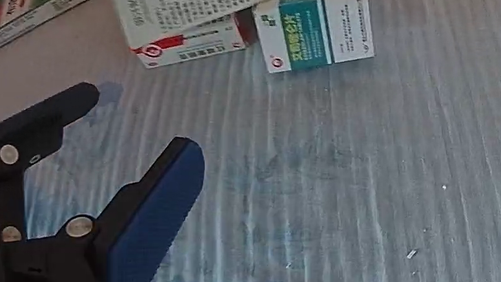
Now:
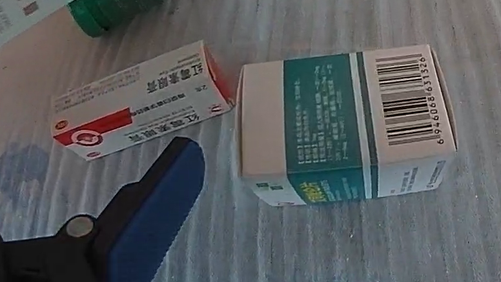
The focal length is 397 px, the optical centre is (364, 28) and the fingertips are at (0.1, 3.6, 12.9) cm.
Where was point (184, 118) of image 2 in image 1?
[215, 47]
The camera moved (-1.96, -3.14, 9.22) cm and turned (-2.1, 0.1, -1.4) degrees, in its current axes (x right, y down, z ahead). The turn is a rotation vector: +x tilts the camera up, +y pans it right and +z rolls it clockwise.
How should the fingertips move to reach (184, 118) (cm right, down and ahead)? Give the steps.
In image 1: (215, 47)
Lens distortion: too large to triangulate
Estimated depth ≈ 13.5 cm
Right of the camera ≈ -6.8 cm
Down from the camera ≈ 3.3 cm
From the fingertips = (right, down, depth) − fingertips = (-6.8, 3.3, 13.5) − (0.1, 3.6, 12.9) = (-6.9, -0.3, 0.6) cm
Between the fingers? no
